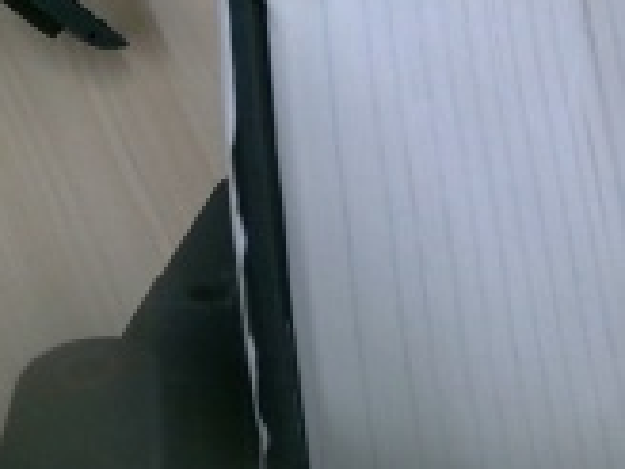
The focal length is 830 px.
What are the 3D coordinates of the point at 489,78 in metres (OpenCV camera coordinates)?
(0.017, -0.014, 0.075)

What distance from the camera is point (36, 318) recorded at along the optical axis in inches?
11.22

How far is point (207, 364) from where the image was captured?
0.081 meters

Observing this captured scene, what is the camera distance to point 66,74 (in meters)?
0.294

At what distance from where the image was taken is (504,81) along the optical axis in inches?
2.93

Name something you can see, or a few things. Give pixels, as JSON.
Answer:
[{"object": "pale page block", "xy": [493, 158]}]

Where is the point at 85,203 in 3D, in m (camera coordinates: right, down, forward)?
(-0.075, -0.011, 0.288)

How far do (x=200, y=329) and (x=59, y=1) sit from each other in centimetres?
20.8

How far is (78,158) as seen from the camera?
11.43 inches

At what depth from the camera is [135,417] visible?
2.63 inches

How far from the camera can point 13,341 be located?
11.21 inches

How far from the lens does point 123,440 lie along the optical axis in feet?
0.211
